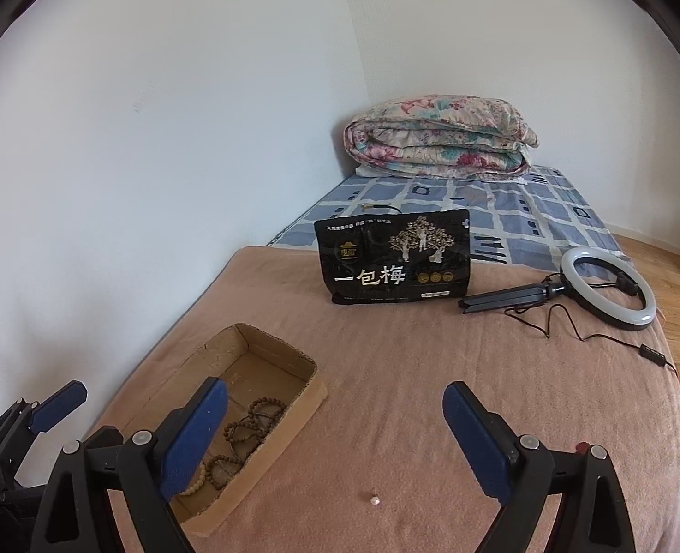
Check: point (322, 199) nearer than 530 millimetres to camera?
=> no
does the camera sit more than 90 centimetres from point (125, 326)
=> no
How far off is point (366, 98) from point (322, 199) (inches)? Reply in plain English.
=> Point (366, 98) lies at a distance from point (322, 199) of about 30.1 inches.
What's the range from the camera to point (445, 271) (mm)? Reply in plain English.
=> From the viewpoint of this photo, point (445, 271) is 417 millimetres away.
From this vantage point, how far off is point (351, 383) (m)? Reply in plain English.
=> Point (351, 383) sits 0.349 metres from the camera.
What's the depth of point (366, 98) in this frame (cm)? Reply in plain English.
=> From the lens, point (366, 98) is about 129.0 centimetres away.
